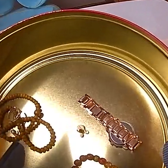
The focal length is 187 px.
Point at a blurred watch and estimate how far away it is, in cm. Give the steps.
Pixel: (113, 128)
Endpoints: (92, 99), (133, 150)
Size in the image = √((133 − 92)² + (150 − 99)²) = 65 px
Physical size ≈ 7.9 cm
Distance = focal length × physical size / size in the image = 187 × 7.9 / 65 = 22.7 cm
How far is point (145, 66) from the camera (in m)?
0.216
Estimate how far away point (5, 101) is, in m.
0.244
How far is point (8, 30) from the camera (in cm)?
19.3
